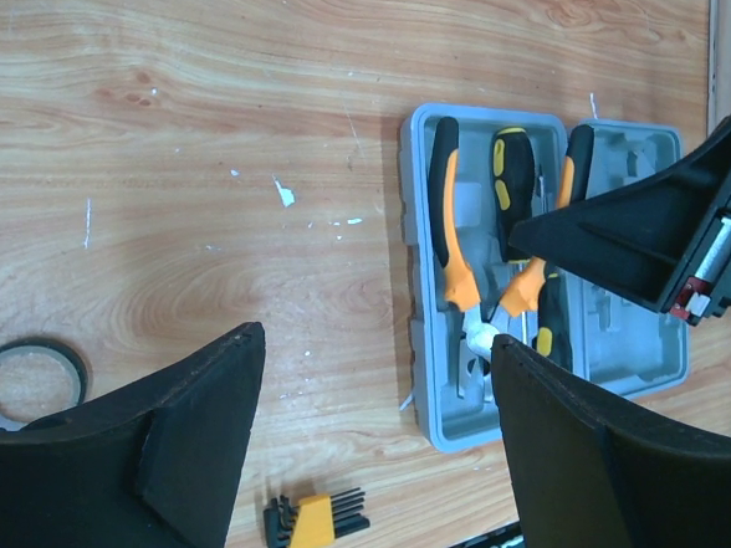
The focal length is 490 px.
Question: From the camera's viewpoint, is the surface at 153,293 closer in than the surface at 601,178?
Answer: Yes

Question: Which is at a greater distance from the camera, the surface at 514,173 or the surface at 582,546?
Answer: The surface at 514,173

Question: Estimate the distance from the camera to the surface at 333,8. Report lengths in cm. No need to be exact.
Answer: 27 cm

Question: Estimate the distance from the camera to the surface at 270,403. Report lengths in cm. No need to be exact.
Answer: 26 cm

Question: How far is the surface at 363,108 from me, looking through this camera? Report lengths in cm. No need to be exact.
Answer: 28 cm

